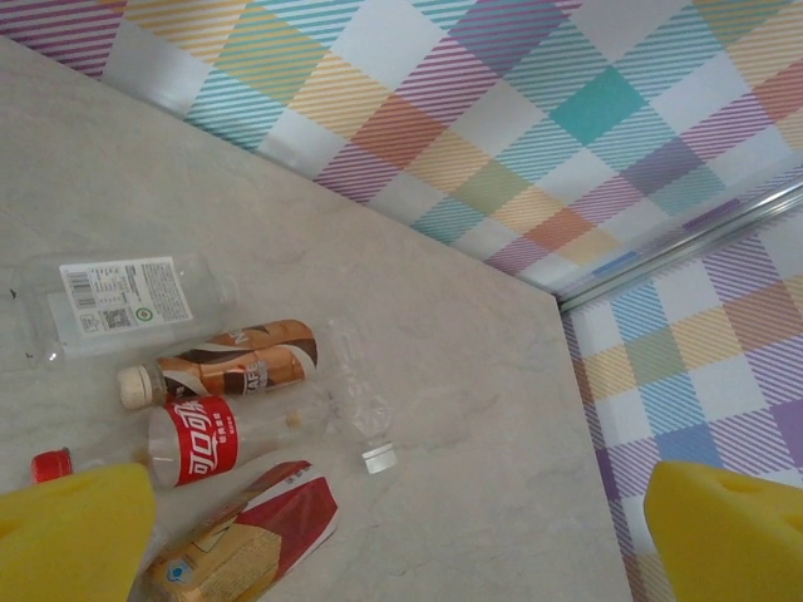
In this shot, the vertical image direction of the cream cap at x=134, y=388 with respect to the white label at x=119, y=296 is down.
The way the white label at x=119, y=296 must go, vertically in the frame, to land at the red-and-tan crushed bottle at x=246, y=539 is down.
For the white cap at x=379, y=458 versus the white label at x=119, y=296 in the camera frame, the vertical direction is down.
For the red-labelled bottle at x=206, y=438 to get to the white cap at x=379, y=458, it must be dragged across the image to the right.
